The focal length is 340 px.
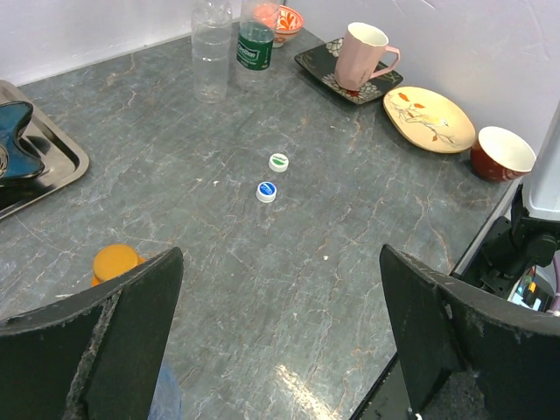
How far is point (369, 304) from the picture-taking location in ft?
1.538

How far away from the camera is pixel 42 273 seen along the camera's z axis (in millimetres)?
403

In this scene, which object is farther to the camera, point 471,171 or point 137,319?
point 471,171

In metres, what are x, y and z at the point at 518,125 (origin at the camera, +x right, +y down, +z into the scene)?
(0.484, -0.178, 0.703)

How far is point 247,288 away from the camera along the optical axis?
1.463 feet

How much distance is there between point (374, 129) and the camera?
68.9 cm

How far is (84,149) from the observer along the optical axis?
0.516 meters

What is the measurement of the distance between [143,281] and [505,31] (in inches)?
30.96

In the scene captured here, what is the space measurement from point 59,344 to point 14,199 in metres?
0.488

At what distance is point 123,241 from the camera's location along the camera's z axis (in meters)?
0.447

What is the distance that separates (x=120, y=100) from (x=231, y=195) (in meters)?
0.272

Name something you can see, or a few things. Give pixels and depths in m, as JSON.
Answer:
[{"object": "orange cap", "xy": [115, 261], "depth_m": 0.312}]

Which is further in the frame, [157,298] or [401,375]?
[401,375]

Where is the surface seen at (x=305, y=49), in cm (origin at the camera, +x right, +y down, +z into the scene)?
(4.9, -38.4, 80.9)

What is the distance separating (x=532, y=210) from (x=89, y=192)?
592 mm

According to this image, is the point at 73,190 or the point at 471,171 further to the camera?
the point at 471,171

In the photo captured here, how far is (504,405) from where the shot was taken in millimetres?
69

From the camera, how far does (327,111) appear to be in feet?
2.264
